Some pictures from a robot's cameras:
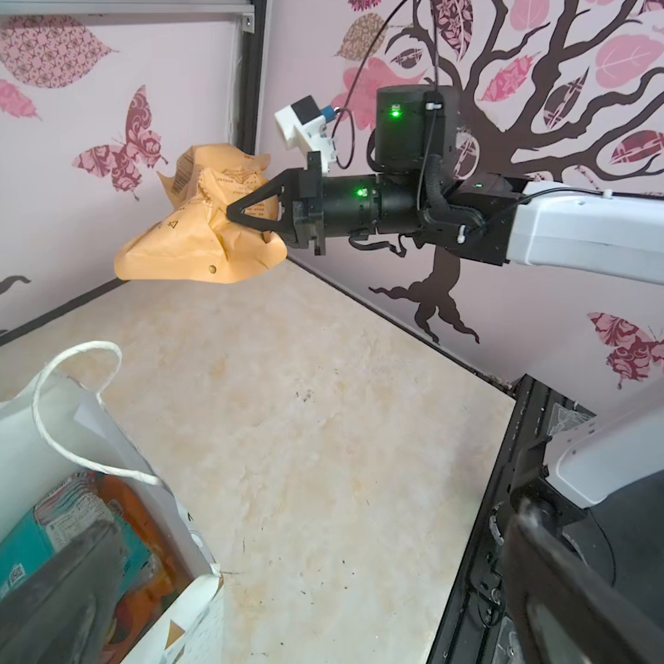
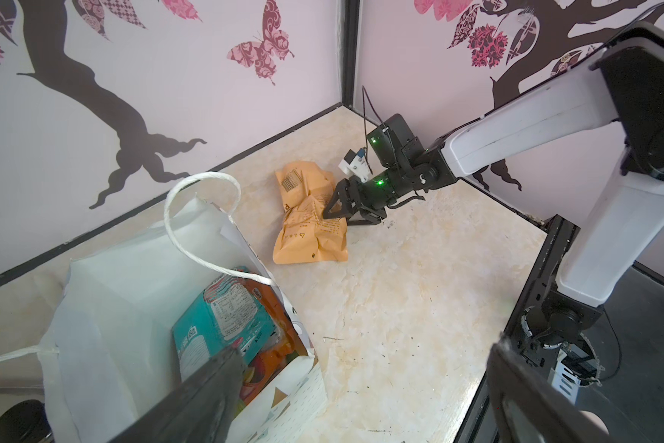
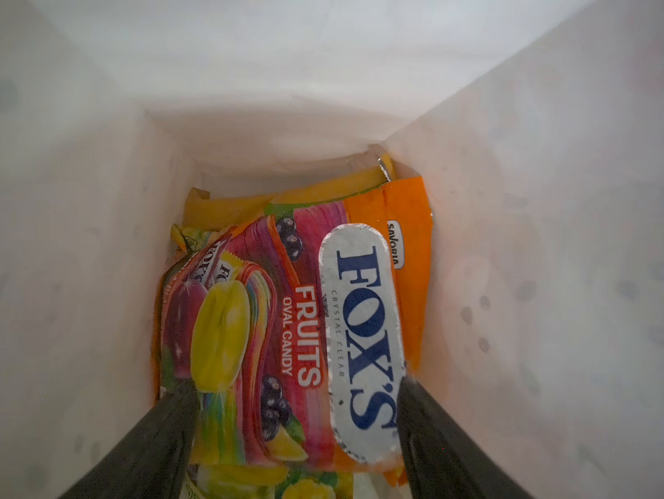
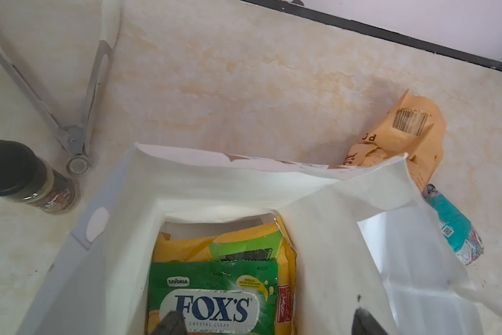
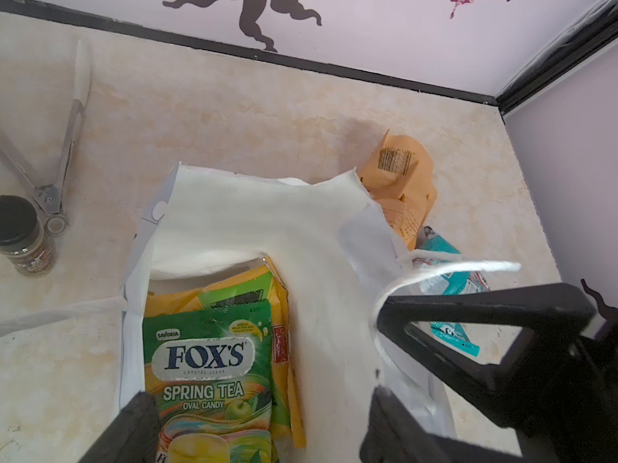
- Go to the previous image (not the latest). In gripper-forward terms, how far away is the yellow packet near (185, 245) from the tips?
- 16.4 centimeters.
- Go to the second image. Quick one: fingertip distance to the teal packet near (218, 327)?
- 29.7 centimeters.
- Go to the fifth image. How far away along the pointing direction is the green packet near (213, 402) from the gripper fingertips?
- 14.8 centimeters.
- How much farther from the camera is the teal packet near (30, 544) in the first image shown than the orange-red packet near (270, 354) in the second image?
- 4.8 centimeters.
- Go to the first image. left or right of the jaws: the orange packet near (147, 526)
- Left.
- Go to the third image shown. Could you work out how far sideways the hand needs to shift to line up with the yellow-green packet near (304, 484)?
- 0.7 centimeters right.
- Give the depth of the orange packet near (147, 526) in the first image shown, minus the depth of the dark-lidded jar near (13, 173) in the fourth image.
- 16.2 centimeters.
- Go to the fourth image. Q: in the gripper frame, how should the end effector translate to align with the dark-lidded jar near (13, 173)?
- 19.0 centimeters left; 0.0 centimeters up.
